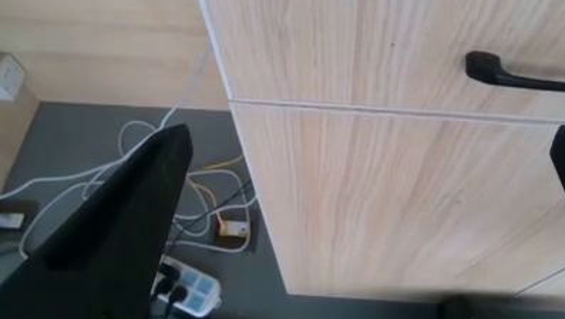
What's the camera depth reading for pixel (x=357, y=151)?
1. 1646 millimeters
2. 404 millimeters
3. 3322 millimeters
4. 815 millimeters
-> 2
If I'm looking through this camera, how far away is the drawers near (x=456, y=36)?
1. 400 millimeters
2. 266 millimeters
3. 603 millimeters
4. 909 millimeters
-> 2
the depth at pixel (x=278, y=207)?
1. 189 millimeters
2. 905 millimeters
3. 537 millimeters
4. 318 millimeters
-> 3
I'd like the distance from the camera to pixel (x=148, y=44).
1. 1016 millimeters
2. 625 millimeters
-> 1
